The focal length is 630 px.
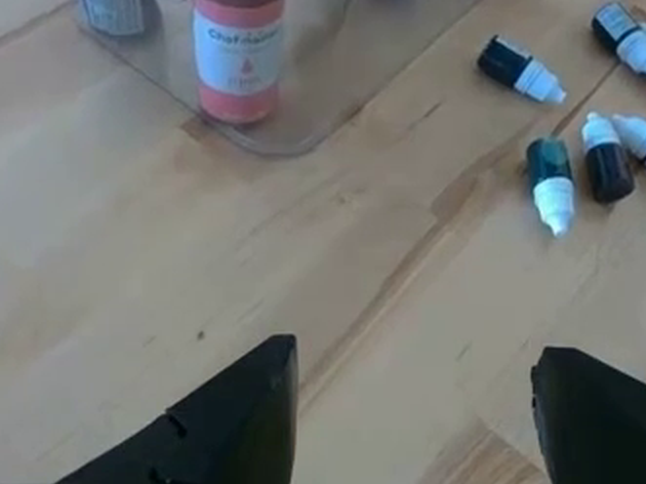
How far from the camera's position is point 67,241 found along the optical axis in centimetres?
25.6

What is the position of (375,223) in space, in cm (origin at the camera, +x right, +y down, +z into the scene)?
(2.4, -0.8, 27.8)

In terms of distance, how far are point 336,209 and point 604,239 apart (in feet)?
0.417

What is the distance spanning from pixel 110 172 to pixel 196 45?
65mm

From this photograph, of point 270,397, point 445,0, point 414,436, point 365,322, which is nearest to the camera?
point 270,397

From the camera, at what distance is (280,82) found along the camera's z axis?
0.923 feet

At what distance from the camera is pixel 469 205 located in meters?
0.289

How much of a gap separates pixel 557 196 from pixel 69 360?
21.2cm

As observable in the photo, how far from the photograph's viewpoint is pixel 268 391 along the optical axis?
0.267 feet

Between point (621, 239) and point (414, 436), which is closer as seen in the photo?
point (414, 436)

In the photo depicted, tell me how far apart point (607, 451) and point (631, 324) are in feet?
0.703

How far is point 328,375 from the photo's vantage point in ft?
0.793

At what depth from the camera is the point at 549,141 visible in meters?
0.292

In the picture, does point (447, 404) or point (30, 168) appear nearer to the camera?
point (447, 404)

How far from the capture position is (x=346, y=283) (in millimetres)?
262

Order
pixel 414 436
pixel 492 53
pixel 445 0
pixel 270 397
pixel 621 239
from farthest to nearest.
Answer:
pixel 445 0, pixel 492 53, pixel 621 239, pixel 414 436, pixel 270 397

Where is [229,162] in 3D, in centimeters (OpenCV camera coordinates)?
(-4.1, -3.5, 28.4)

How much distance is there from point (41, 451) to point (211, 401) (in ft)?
0.553

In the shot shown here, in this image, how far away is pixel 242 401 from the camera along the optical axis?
79 millimetres

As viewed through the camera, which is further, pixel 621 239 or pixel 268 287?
pixel 621 239

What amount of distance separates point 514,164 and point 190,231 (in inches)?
6.17

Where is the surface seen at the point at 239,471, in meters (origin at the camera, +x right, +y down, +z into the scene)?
(-0.009, 0.025, 0.068)

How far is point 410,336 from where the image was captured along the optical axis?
25.3 cm
